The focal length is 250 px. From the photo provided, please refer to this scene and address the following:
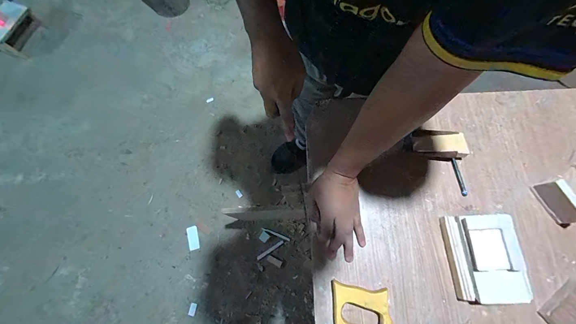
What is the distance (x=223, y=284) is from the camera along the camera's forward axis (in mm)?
1141

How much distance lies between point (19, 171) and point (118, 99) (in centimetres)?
62.4

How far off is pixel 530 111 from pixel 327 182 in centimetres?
48.0

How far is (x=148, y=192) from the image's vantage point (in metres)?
1.281

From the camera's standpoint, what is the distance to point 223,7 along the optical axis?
162.4cm

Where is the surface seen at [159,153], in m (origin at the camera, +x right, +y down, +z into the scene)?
(-0.695, -0.047, 1.338)

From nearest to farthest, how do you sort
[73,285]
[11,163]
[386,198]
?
[386,198], [73,285], [11,163]

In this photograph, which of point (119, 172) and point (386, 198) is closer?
point (386, 198)

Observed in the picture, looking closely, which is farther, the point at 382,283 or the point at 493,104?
the point at 493,104

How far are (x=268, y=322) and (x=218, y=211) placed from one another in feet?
1.787

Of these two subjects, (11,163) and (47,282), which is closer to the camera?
(47,282)

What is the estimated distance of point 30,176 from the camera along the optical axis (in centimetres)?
133.4

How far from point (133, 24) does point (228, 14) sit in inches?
25.16

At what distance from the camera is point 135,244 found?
120.5 cm

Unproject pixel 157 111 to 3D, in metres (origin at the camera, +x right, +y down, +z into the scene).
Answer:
(-0.742, -0.285, 1.410)

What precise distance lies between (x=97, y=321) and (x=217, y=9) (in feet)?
5.975

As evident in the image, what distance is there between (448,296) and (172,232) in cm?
115.4

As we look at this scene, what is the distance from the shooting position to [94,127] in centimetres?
144.1

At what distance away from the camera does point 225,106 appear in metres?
1.406

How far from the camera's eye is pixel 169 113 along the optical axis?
1.405m

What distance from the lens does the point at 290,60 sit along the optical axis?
404mm

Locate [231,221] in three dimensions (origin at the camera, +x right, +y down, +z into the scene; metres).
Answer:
(-0.278, 0.292, 1.227)

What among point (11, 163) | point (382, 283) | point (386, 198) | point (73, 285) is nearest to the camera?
point (382, 283)
